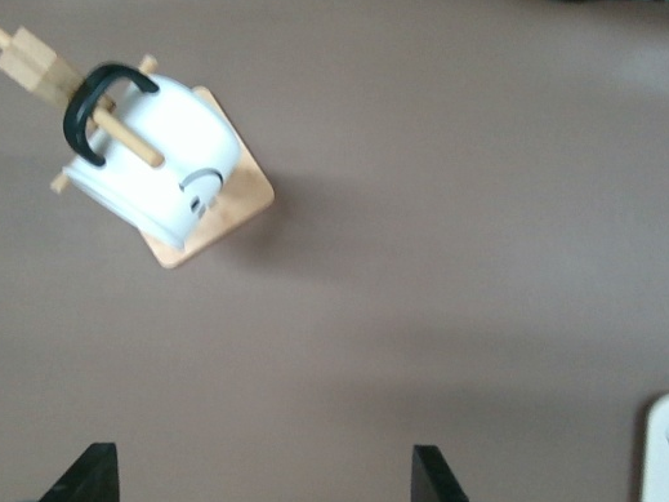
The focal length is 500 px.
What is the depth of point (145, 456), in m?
0.611
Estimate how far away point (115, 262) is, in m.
0.611
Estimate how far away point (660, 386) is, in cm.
58.6
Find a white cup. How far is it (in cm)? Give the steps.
Location: (165, 199)
Edge pixels: (119, 214), (198, 98)
Span in pixels = √((198 − 119)² + (214 − 98)²) = 140 px
Physical span ≈ 9.0 cm
Depth = focal length × physical span ÷ span in pixels = 500 × 9.0 ÷ 140 = 32.1 cm
